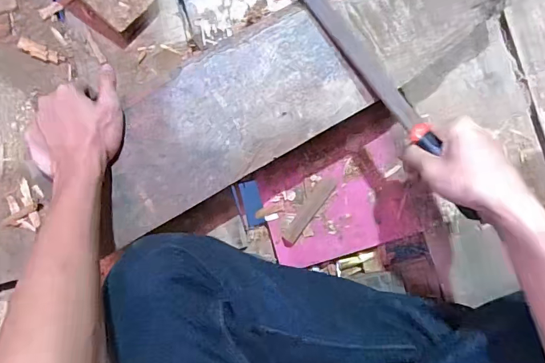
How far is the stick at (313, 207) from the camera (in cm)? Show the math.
Opposite edges: (333, 178), (284, 244)
Actual size ≈ 10.5 cm
Apparent size = sqrt((333 - 284)^2 + (244 - 178)^2) = 82 px
Focal length ≈ 410 px
Distance from the camera = focal length * actual size / apparent size = 410 * 10.5 / 82 = 52.5 cm
